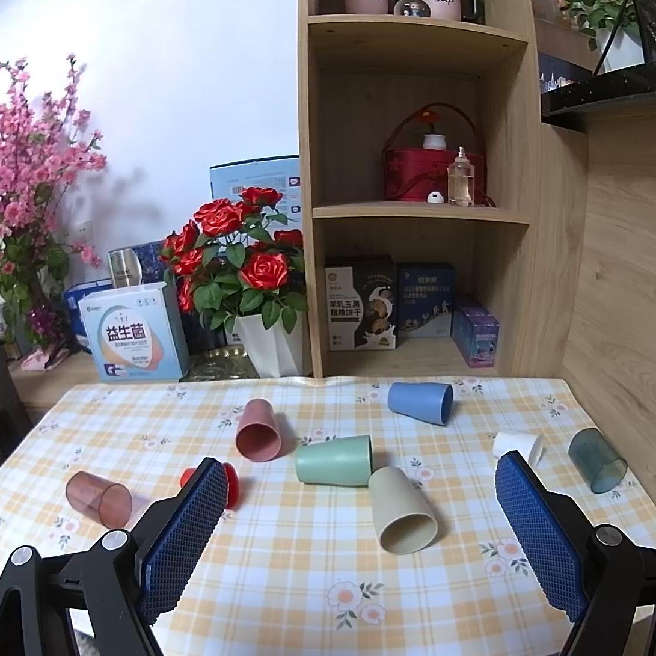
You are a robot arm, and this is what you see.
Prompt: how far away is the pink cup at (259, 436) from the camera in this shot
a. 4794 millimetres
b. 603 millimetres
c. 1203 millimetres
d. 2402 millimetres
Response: b.

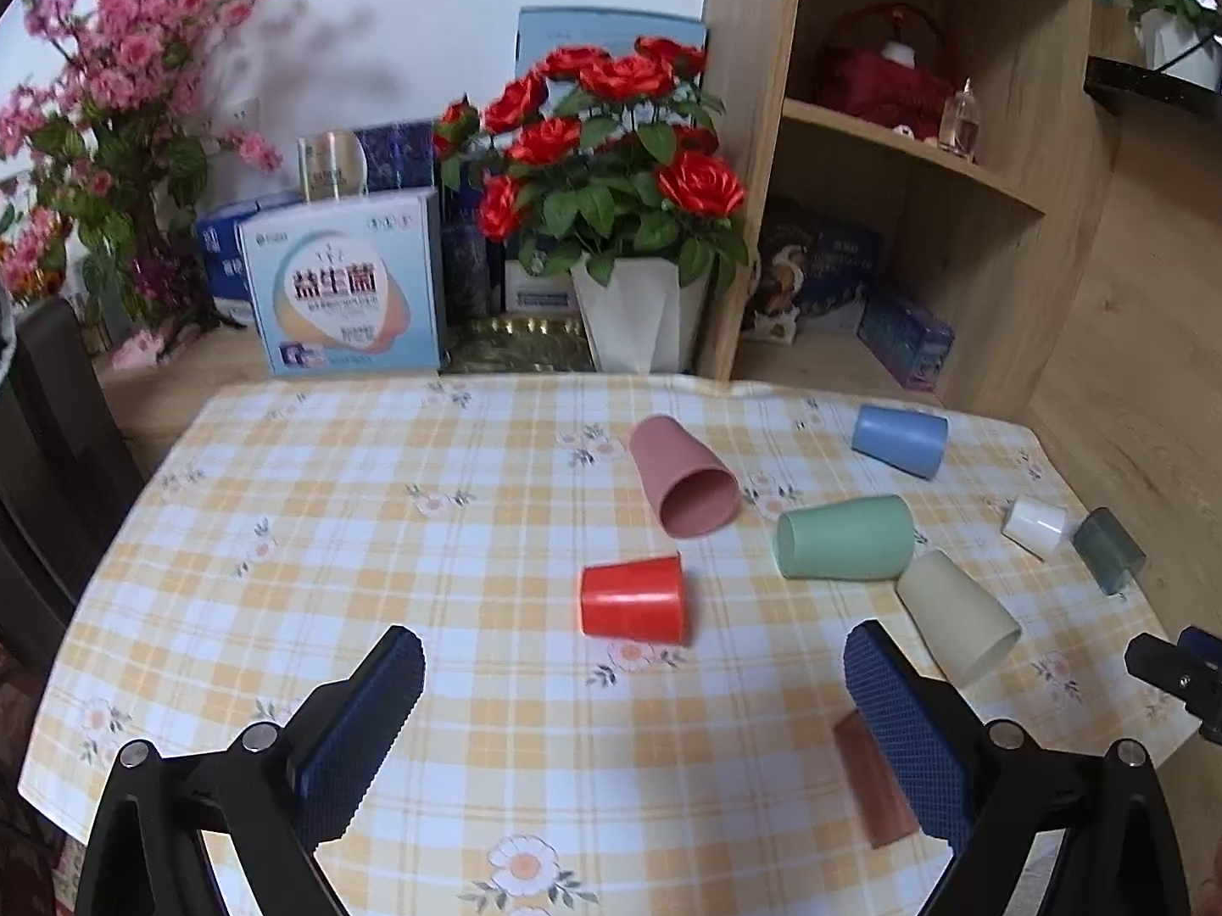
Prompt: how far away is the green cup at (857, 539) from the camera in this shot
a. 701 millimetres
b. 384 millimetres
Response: b.

